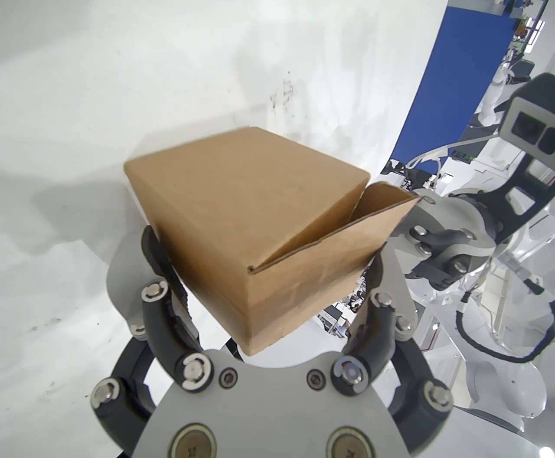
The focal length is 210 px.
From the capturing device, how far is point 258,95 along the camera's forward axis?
0.123 meters

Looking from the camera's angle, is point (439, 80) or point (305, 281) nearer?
point (305, 281)

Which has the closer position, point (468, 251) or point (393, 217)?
point (393, 217)

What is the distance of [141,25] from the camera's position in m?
0.067

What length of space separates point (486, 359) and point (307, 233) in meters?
0.622

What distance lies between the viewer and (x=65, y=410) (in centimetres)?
12.7

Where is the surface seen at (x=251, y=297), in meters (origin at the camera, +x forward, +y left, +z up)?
(0.063, 0.006, -0.019)

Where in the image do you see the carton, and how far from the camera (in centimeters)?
[243, 217], 6.9 centimeters

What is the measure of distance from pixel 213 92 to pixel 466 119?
1.087 m

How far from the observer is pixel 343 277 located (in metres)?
0.103

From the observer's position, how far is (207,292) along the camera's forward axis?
0.089 m

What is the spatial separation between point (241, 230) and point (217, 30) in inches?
3.71

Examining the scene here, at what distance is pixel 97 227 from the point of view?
0.304 ft

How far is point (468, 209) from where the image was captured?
0.156 meters

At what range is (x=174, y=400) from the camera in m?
0.053

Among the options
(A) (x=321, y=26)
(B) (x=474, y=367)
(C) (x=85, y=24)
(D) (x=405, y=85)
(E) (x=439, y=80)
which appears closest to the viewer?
(C) (x=85, y=24)

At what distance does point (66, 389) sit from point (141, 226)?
0.123 meters

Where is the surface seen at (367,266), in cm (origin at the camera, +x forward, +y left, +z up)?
(11.4, -5.4, -1.7)
